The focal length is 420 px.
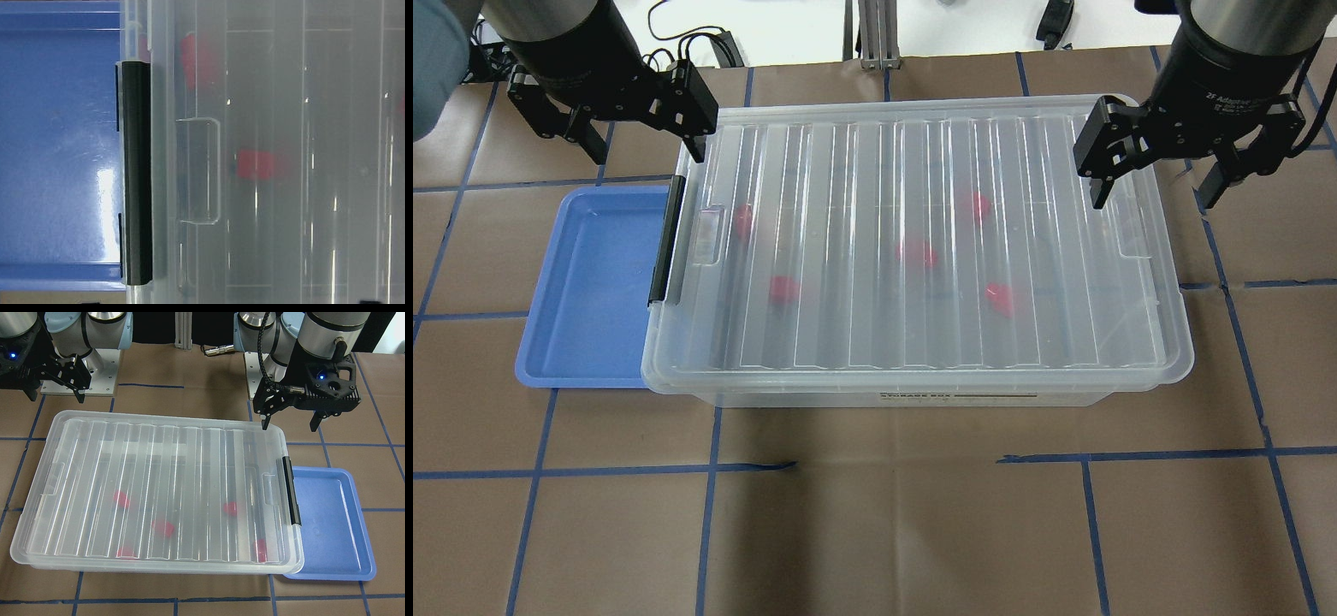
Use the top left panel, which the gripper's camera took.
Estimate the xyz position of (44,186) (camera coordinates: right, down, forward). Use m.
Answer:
(-0.192, 0.042, 0.508)

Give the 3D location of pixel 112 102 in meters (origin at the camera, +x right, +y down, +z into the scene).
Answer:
(-0.109, -0.060, 0.503)

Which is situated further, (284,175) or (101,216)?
(101,216)

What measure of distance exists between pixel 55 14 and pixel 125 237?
287 millimetres

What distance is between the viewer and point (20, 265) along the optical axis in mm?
512

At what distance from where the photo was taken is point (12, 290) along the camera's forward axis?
0.497 metres

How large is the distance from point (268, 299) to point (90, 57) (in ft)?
1.107

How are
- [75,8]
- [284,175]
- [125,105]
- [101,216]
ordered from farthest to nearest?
1. [101,216]
2. [75,8]
3. [284,175]
4. [125,105]

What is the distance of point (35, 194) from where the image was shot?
50.8cm

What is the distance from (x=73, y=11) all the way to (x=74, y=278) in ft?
1.024

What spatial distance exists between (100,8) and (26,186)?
9.05 inches

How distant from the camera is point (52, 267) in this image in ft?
1.673

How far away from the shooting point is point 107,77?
1.645 feet

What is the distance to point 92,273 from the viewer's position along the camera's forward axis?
50.3cm

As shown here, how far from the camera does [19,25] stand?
491mm

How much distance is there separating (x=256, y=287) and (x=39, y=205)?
0.290 m

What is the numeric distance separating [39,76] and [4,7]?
8.5cm

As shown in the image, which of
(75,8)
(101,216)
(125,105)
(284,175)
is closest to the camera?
(125,105)

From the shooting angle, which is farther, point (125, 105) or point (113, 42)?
point (113, 42)

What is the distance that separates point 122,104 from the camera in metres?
0.329

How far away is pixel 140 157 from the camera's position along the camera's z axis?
331 mm

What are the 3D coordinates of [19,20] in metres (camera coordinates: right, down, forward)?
(-0.213, -0.153, 0.484)
